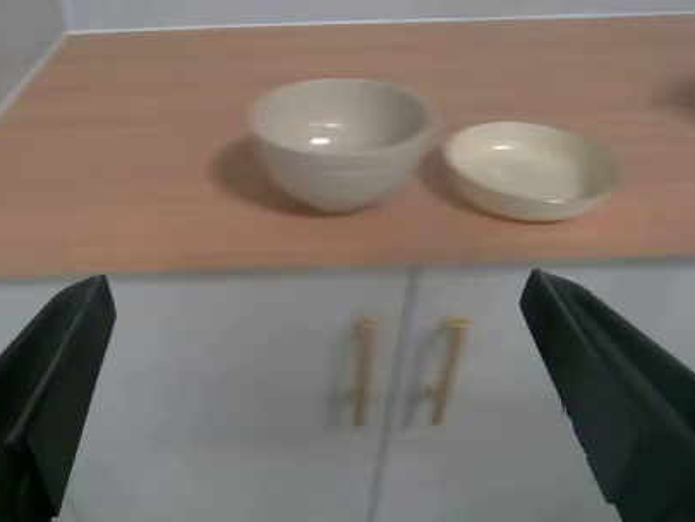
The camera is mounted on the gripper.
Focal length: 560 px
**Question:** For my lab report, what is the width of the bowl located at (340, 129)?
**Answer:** roughly 11.9 cm

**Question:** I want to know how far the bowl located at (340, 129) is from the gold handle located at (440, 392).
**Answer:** Somewhere around 27.1 cm.

